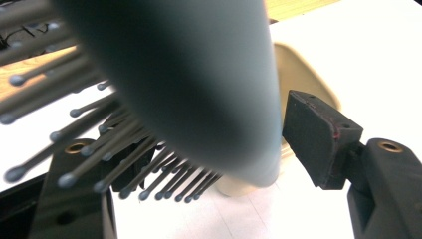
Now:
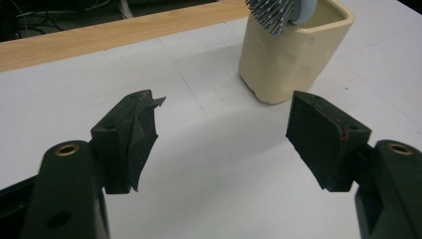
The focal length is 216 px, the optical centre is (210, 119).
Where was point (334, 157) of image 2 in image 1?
on the gripper
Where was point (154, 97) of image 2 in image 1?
hidden
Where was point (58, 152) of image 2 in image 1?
on the gripper
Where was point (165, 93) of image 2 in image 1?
hidden
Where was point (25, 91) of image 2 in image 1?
out of view
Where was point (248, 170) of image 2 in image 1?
out of view
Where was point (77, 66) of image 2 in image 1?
out of view
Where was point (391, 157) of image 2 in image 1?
on the gripper
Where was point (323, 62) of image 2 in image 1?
hidden
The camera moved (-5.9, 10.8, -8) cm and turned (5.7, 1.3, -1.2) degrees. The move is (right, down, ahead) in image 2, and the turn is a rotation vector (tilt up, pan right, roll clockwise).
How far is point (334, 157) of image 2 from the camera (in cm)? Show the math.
Same point in image 1: it moves with the camera, so can't triangulate
Depth ≈ 8.0 cm
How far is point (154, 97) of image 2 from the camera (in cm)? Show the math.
Same point in image 1: hidden, so can't triangulate
Depth ≈ 26.8 cm
